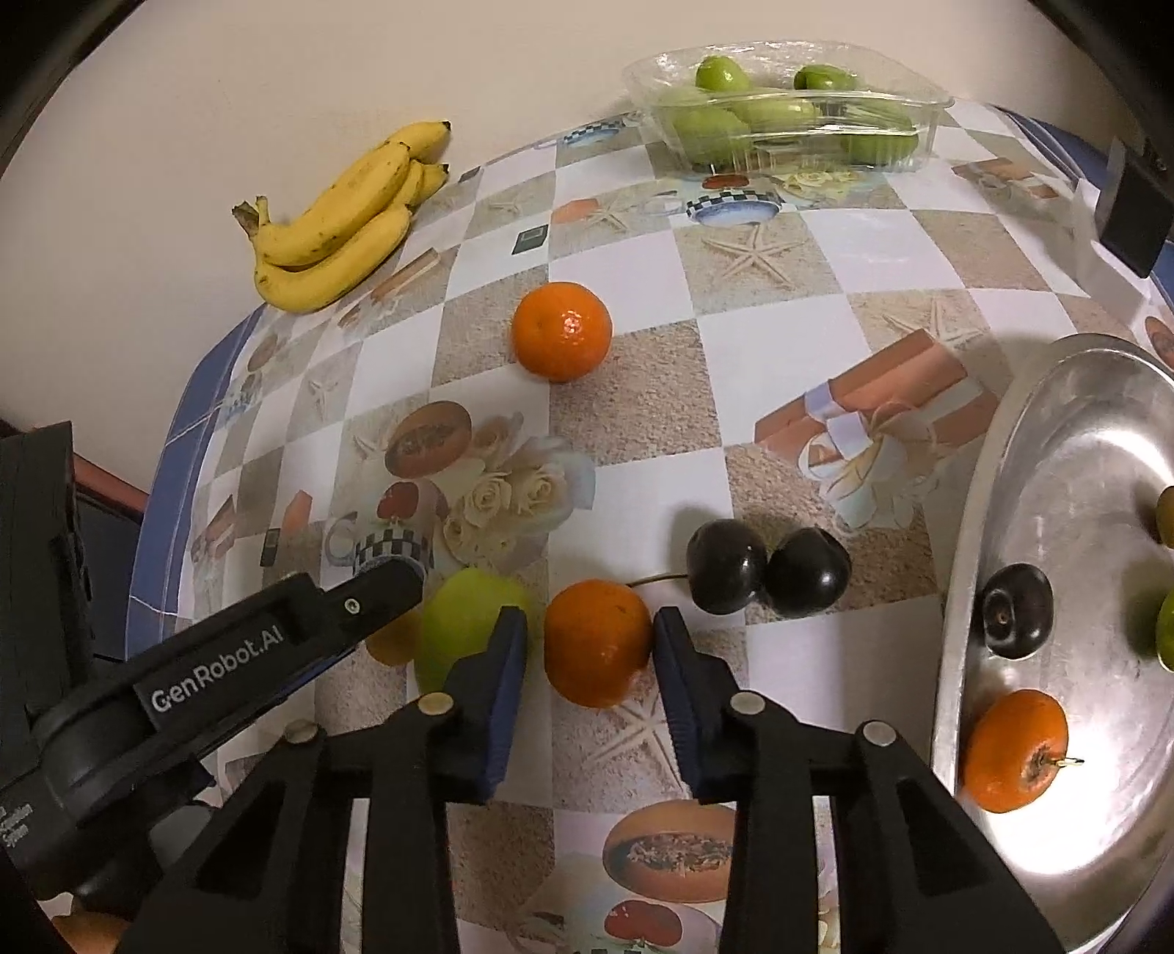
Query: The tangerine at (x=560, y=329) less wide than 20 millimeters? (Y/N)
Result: N
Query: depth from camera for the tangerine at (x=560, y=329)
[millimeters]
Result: about 157 millimeters
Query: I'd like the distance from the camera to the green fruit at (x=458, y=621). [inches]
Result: about 5.1 inches
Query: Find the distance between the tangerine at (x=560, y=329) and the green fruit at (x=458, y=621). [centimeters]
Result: about 10.8 centimeters
